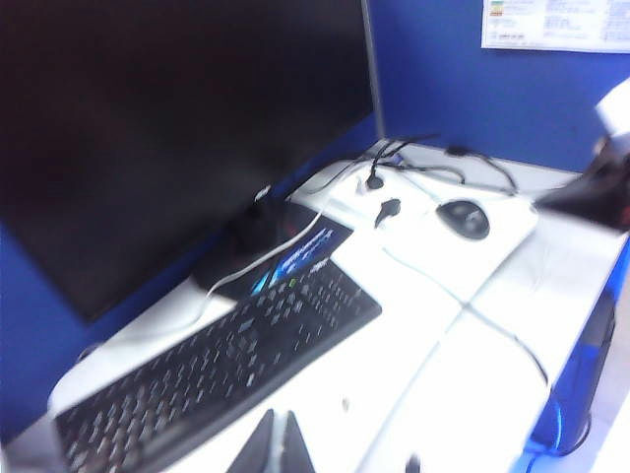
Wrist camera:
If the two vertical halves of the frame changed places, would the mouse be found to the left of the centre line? yes
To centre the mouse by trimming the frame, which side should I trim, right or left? left
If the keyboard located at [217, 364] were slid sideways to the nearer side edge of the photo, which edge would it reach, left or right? left
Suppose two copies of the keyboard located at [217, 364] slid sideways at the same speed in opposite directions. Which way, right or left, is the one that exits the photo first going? left
